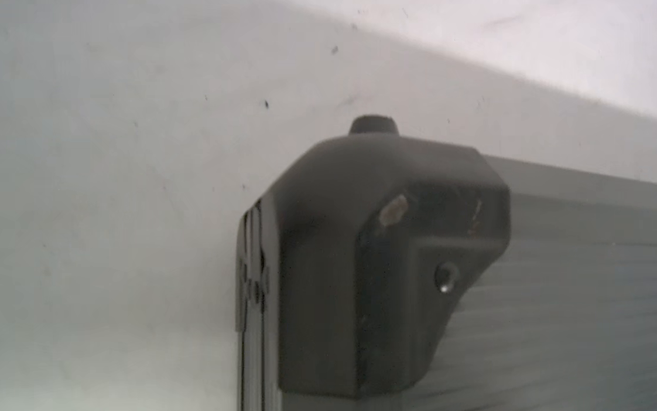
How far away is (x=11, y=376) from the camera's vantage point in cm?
12.9

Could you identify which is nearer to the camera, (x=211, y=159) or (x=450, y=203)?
(x=450, y=203)

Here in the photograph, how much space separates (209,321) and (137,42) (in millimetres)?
95

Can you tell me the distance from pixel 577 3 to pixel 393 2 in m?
0.15

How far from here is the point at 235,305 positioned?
0.14 metres

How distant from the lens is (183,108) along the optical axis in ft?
0.51

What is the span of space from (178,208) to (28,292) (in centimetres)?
4.9

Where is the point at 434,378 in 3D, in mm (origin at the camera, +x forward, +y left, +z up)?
(76, -22, -33)

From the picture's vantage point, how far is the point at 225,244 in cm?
15.5

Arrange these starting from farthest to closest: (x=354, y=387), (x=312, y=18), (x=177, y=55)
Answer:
(x=312, y=18) > (x=177, y=55) > (x=354, y=387)

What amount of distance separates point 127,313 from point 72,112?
0.06 meters

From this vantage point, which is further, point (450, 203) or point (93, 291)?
point (93, 291)

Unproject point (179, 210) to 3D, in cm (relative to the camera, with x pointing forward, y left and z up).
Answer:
(15.1, 5.2, -0.3)

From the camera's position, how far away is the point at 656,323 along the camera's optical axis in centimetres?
10.6

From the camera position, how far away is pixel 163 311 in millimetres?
145

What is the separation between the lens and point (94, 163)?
144mm

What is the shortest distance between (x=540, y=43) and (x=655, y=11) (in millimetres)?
144

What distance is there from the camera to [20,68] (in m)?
0.14

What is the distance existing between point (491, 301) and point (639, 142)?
268 mm

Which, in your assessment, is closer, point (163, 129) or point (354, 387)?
point (354, 387)

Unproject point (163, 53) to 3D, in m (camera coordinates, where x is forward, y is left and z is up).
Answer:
(0.155, 0.057, 0.050)

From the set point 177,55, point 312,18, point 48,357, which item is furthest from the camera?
point 312,18

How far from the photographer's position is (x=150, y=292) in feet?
0.47
